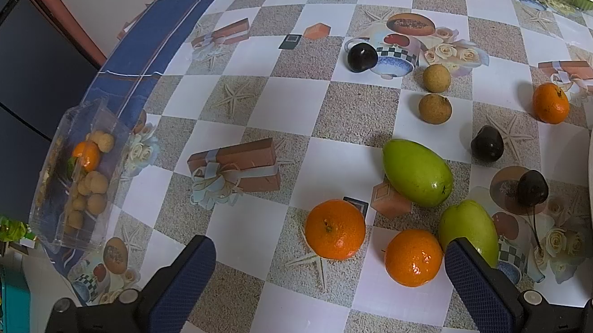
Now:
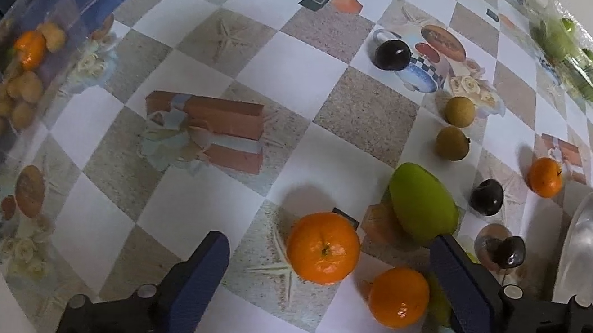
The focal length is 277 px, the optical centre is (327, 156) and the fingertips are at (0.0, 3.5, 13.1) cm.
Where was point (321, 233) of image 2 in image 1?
[322, 216]
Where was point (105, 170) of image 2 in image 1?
[170, 222]
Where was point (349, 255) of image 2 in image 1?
[350, 227]
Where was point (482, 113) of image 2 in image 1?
[464, 70]
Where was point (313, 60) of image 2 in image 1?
[301, 89]
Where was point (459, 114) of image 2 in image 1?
[432, 81]
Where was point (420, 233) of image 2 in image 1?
[418, 196]
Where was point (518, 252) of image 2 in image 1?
[539, 188]
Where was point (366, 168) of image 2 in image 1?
[364, 157]
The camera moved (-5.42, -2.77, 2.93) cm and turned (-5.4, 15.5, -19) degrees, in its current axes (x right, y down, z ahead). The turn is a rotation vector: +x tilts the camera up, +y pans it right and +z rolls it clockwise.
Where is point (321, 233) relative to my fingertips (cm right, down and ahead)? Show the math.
Match in image 1: (322, 216)
Lens distortion: small
Corrected for the turn = (322, 216) rotated by (5.4, -15.5, 19) degrees = (231, 174)
Parallax in x = 231 - 321 = -90 px
Pixels from centre = 231 - 327 = -96 px
Depth = (focal length * move right - pixels from centre * move ahead) / parallax = (277 * (-5.42) - (-96) * 2.93) / (-90) = (-1501.34 - (-281.28)) / (-90) = -1220.06 / (-90) = 13.6 cm
Right of the camera = (x - centre x) * depth / focal length = (321 - 327) * 13.6 / 277 = -0.3 cm
Down from the camera = (y - centre y) * depth / focal length = (233 - 156) * 13.6 / 277 = 3.8 cm
From the fingertips = (right, down, depth) - fingertips = (-0.3, 3.8, 13.6) - (0.0, 3.5, 13.1) = (-0.3, 0.3, 0.5) cm
Would the fingertips close on that exact spot? yes
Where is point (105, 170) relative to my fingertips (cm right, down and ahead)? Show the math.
Match in image 1: (170, 222)
Lens distortion: too large to triangulate
Depth: about 15.0 cm
Right of the camera: about -15.9 cm
Down from the camera: about 1.0 cm
From the fingertips = (right, down, depth) - fingertips = (-15.9, 1.0, 15.0) - (0.0, 3.5, 13.1) = (-15.9, -2.5, 1.9) cm
Would the fingertips close on that exact spot? no
